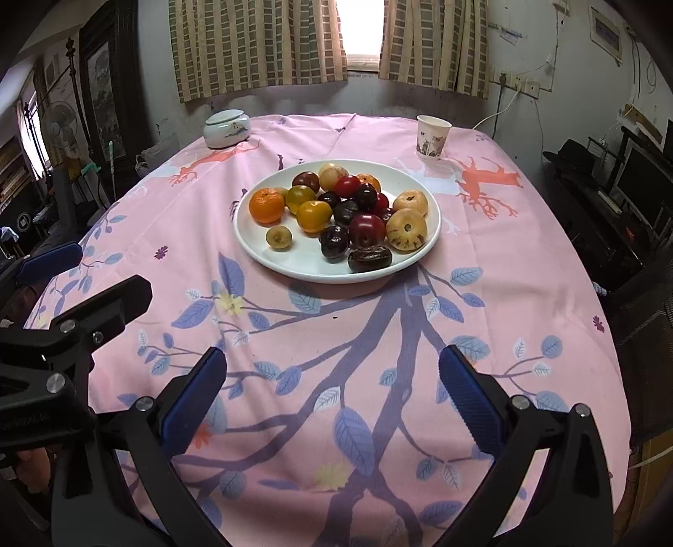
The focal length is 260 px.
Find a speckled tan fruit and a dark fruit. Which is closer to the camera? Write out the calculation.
Speckled tan fruit: at (405, 228), depth ~ 26.5 cm
Dark fruit: at (368, 259), depth ~ 23.7 cm
Depths: 23.7 < 26.5
Answer: dark fruit
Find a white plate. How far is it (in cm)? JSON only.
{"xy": [302, 261], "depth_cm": 28.0}
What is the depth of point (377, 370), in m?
0.202
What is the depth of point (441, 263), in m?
0.276
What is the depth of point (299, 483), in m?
0.135
